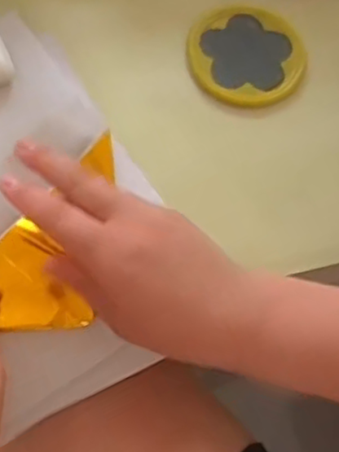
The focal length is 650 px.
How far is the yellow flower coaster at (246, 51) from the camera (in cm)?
47.4
